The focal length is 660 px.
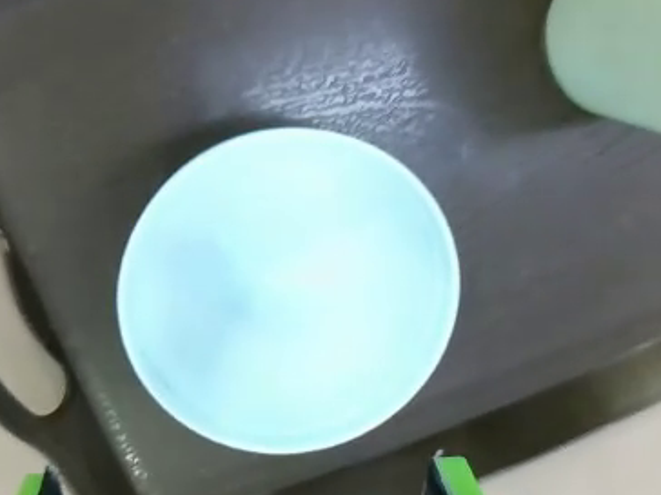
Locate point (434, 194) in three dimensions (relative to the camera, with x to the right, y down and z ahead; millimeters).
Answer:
(44, -22, 273)

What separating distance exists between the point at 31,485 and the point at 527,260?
23.1 centimetres

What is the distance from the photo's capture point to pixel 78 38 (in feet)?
0.75

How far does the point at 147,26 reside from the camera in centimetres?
23.3

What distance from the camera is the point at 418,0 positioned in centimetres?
25.0

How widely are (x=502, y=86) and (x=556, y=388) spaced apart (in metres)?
0.15

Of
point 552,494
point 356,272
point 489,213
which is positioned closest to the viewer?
point 356,272

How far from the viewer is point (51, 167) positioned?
0.782 feet

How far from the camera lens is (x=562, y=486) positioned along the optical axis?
13.42 inches

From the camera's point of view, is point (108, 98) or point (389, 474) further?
point (389, 474)

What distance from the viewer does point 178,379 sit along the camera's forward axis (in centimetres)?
21.6

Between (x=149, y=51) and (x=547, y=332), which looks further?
(x=547, y=332)

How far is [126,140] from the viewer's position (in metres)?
0.24

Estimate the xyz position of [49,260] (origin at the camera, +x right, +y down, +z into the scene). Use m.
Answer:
(-0.112, 0.004, 0.247)

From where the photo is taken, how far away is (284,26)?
0.797ft

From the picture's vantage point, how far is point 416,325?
0.23 meters

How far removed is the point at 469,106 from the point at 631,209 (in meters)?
0.10

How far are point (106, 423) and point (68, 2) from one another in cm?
17.6

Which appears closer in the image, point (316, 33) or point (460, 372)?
point (316, 33)

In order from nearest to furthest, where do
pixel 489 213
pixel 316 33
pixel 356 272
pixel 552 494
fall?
pixel 356 272
pixel 316 33
pixel 489 213
pixel 552 494

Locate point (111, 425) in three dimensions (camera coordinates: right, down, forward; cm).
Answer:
(-9.6, 7.7, 27.0)

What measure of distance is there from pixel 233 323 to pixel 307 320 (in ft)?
0.08
